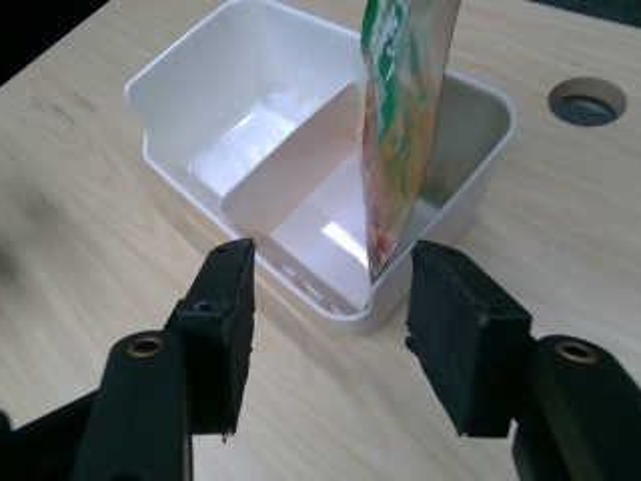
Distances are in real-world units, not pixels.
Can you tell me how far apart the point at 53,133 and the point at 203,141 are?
197 mm

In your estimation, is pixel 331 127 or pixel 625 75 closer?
pixel 331 127

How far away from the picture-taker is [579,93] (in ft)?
1.139

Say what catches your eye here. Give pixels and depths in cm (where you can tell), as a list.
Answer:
- divider (291, 185): 30.9 cm
- bin (197, 121): 35.3 cm
- table (587, 99): 34.6 cm
- pouch (403, 111)

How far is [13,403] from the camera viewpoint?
11.81 inches

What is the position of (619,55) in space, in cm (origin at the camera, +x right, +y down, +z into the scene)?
(22.4, -13.9, 34.2)

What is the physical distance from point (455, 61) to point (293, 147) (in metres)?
0.180

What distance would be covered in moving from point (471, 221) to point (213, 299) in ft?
0.802

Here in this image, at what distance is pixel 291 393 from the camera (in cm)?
26.8

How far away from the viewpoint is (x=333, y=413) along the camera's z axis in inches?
10.14

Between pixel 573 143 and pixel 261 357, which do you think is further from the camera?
pixel 573 143

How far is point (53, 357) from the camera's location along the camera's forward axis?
31.2 centimetres

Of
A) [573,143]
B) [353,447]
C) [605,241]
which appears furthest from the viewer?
[573,143]

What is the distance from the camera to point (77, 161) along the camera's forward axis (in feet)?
1.343

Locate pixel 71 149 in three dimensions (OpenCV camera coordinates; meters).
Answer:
(-0.251, -0.092, 0.420)

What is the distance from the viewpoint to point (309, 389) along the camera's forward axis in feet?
0.874

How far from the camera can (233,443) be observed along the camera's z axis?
26.0 cm

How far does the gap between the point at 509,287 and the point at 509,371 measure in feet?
0.714
